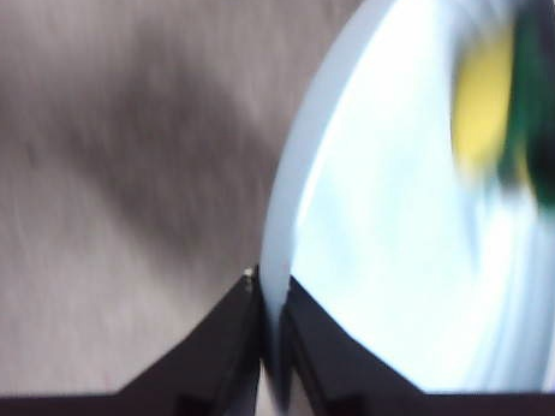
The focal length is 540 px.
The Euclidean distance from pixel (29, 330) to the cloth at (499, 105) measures 0.207 metres.
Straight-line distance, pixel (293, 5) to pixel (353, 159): 0.200 metres.
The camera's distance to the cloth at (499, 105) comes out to 0.191 metres.
